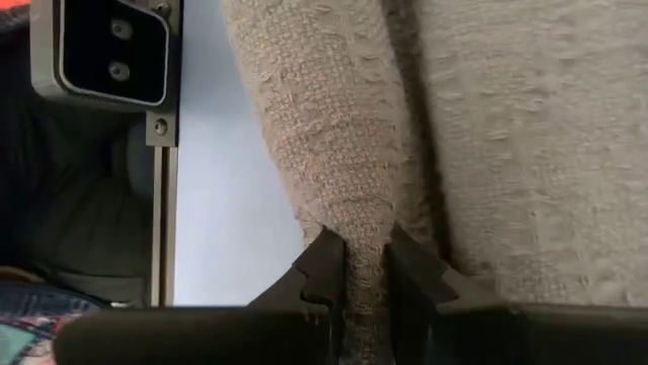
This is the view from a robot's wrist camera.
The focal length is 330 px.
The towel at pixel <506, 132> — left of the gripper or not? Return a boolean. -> False
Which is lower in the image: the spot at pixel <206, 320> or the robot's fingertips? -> The spot at pixel <206, 320>
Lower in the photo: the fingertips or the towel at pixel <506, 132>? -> The fingertips
